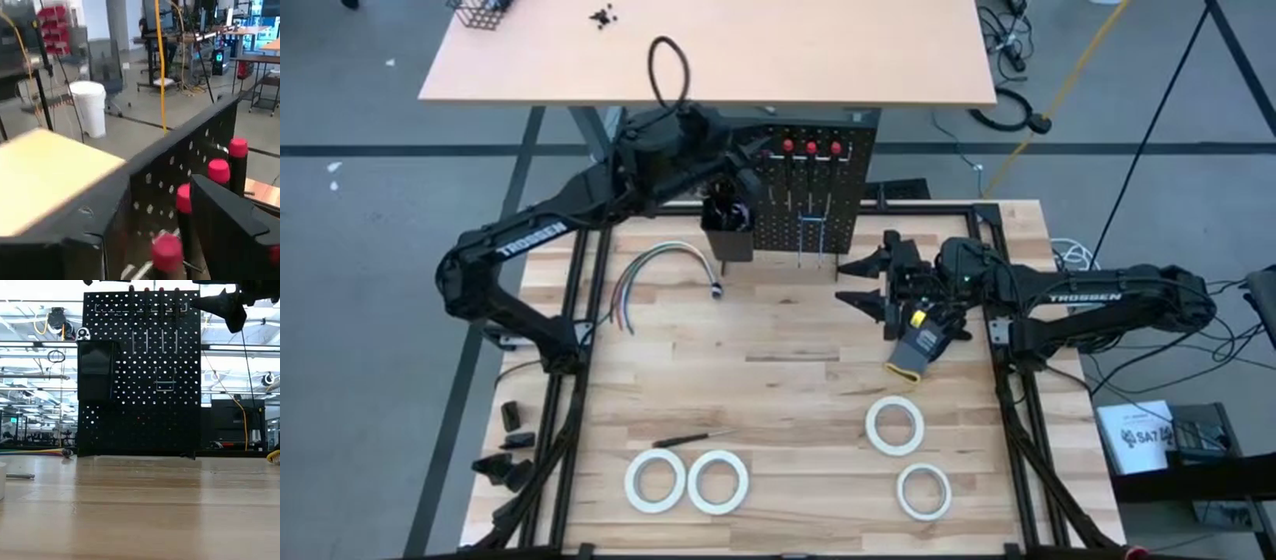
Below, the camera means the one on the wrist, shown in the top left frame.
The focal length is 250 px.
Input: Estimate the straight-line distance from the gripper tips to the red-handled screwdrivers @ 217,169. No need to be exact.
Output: About 3 in.
